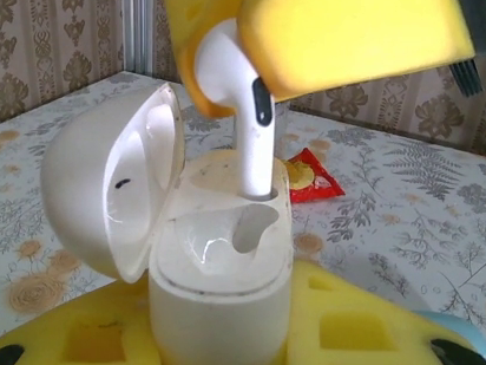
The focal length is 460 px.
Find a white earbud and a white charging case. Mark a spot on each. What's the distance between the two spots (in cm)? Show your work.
White earbud: pixel (231, 80), depth ≈ 7.4 cm
White charging case: pixel (219, 275), depth ≈ 5.9 cm
Difference in the image plane ≈ 2.6 cm
Depth difference = 7.4 − 5.9 = 1.5 cm
Distance = √(difference in the image plane² + depth difference²) = √(2.6² + 1.5²) = 3.0 cm
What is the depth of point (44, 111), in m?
0.673
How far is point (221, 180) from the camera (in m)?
0.084
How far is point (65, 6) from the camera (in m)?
0.715
